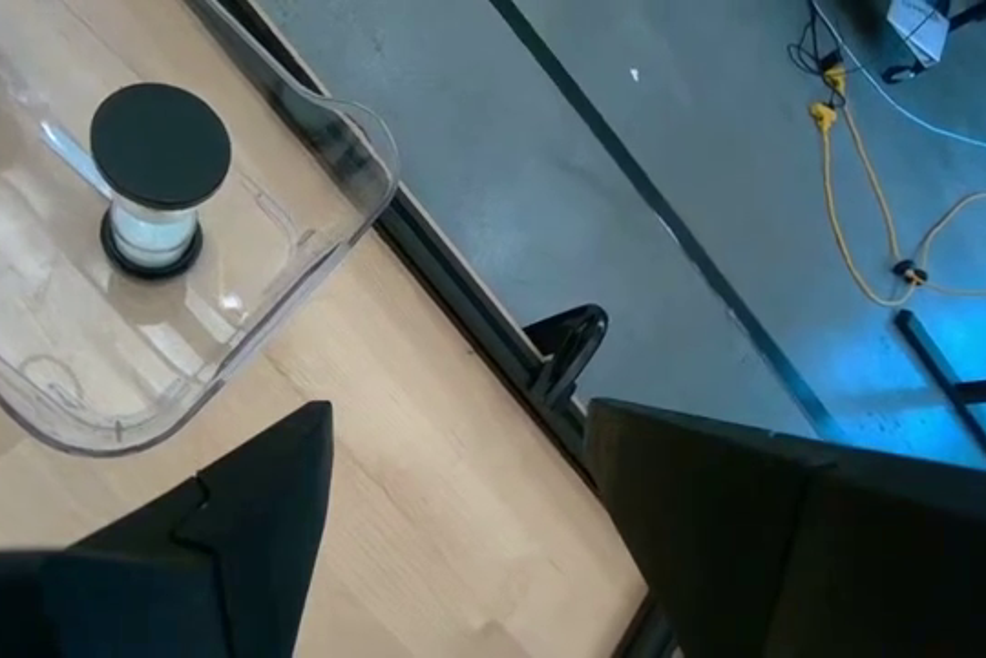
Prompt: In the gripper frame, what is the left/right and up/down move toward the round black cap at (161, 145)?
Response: 100 millimetres left, 42 millimetres up

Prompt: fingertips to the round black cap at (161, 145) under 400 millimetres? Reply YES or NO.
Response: YES

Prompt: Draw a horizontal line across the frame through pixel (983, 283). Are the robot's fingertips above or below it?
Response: below

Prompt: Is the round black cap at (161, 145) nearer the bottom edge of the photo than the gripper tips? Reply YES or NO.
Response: NO

